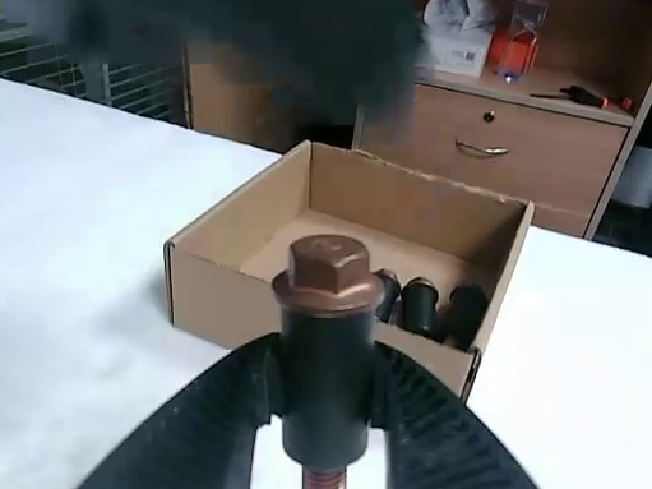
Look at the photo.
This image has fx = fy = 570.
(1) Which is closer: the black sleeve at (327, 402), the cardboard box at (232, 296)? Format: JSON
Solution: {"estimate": "black sleeve"}
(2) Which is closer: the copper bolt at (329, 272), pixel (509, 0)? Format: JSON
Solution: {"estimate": "copper bolt at (329, 272)"}
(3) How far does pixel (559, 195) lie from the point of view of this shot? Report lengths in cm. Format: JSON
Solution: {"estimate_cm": 112.9}
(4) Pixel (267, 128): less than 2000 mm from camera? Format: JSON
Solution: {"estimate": true}
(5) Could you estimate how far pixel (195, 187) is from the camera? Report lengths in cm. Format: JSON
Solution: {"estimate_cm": 42.4}
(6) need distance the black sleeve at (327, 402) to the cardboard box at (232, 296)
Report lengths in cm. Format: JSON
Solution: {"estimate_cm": 15.2}
